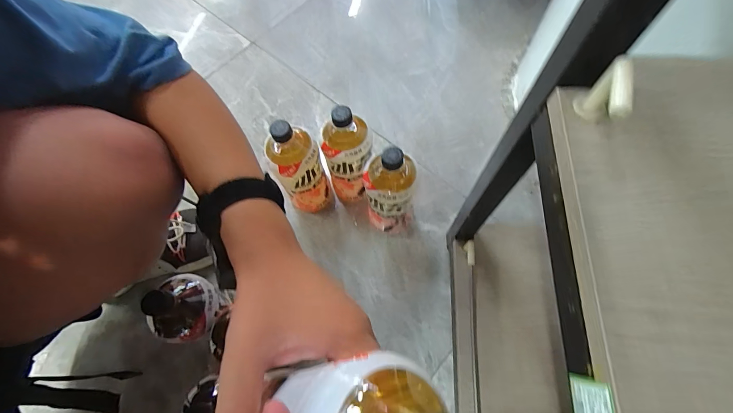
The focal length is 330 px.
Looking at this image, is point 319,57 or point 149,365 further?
point 319,57

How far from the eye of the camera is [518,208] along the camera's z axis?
638 millimetres

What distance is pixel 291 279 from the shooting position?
8.93 inches

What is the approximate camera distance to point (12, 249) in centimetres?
20.3

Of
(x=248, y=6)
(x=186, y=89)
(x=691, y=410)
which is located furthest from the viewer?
(x=248, y=6)

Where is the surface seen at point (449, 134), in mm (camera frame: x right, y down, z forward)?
(176, -153, 702)

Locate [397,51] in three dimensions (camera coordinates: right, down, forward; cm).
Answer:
(7.1, -36.1, 77.3)

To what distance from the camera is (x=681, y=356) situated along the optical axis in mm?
162

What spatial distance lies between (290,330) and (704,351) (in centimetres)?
21.8

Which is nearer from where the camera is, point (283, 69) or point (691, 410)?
point (691, 410)

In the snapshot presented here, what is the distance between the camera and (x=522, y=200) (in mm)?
635

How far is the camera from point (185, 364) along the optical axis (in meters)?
0.558

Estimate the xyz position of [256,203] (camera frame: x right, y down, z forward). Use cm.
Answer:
(-8.5, -0.3, 25.5)

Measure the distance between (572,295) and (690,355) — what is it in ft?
0.178

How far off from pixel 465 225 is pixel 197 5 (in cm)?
91.7

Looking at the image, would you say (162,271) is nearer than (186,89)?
No

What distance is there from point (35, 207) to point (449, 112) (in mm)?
673

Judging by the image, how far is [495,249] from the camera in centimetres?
52.1

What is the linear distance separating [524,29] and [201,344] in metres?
0.926

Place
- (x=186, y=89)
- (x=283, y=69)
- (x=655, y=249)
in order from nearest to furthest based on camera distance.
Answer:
1. (x=655, y=249)
2. (x=186, y=89)
3. (x=283, y=69)

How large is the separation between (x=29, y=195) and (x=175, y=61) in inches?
6.06

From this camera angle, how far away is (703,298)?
171 mm

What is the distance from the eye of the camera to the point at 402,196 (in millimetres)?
471
